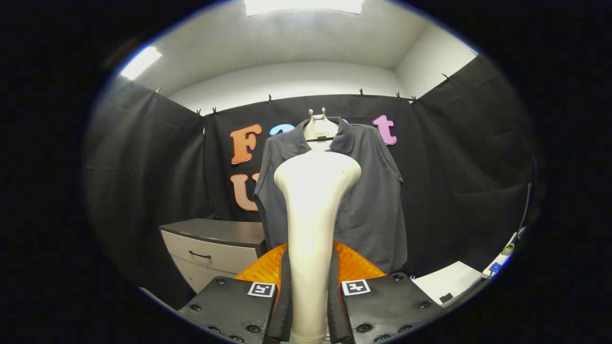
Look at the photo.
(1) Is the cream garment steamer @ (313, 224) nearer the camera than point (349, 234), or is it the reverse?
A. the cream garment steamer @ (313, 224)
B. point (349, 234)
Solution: A
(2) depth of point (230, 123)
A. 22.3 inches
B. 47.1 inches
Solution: B
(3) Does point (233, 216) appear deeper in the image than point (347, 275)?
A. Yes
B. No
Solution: A
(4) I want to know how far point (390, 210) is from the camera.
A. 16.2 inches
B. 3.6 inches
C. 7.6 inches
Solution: A
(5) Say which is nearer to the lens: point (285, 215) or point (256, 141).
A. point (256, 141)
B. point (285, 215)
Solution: B
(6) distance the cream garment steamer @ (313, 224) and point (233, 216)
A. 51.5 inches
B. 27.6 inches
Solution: A
